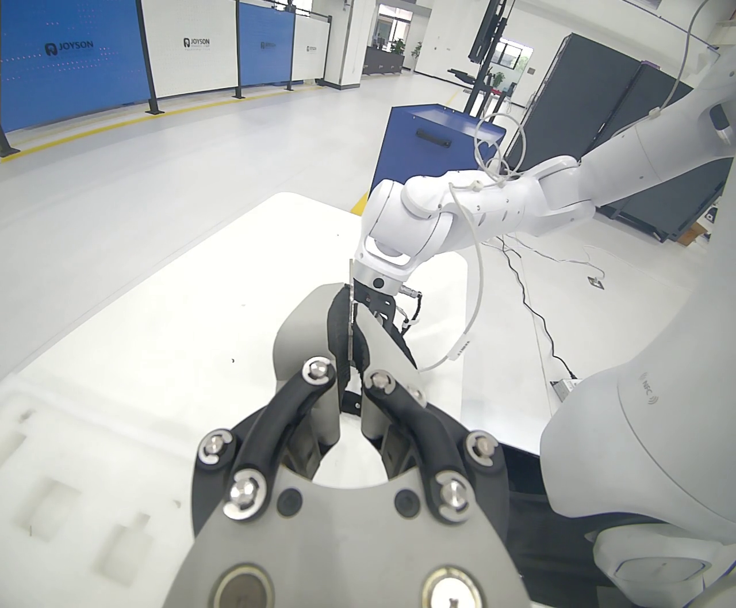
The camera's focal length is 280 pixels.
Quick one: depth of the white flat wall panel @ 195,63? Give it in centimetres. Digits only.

292.0

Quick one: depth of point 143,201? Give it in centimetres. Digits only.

168.9

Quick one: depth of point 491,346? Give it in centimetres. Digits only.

145.7

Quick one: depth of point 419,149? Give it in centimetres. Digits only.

107.5

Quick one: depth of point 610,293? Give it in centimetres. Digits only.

214.7

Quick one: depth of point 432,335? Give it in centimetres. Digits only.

54.2

